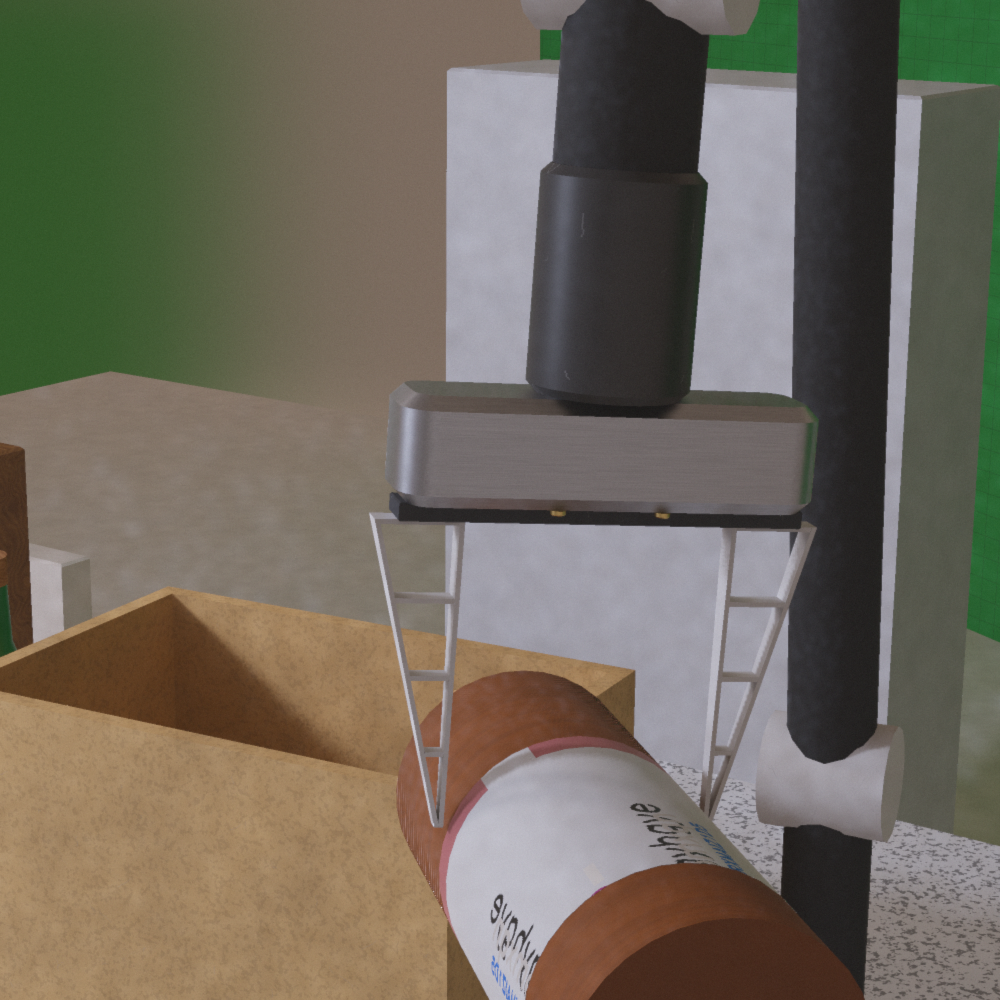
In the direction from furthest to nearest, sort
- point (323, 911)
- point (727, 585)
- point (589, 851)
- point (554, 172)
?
point (323, 911) > point (727, 585) > point (554, 172) > point (589, 851)

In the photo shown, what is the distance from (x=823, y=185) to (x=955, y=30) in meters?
3.98

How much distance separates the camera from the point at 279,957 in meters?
1.08

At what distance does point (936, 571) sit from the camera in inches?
108.40

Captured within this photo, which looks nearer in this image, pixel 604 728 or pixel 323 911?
pixel 604 728

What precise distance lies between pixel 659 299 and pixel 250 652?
2.130ft

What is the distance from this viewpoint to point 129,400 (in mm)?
7209

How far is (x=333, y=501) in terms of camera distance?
6024 millimetres

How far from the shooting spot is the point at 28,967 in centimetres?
116.4

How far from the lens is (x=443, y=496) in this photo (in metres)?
0.69

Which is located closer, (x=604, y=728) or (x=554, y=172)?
(x=554, y=172)

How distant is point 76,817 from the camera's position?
1.12 meters

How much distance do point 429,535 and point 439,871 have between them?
4.98 meters

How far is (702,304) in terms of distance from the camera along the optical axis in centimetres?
273.0

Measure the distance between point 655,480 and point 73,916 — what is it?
55.2cm

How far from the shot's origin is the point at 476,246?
2.90 meters

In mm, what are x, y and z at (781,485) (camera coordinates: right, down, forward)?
(89, -5, 716)

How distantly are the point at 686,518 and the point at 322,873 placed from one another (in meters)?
0.40

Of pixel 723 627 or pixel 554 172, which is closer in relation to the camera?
pixel 554 172

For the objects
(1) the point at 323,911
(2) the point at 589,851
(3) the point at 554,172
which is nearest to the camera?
(2) the point at 589,851

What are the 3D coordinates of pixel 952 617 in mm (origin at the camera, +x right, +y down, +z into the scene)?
(562, 146, 2817)

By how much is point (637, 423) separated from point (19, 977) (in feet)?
2.01

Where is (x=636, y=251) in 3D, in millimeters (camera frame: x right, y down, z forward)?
(41, -75, 682)
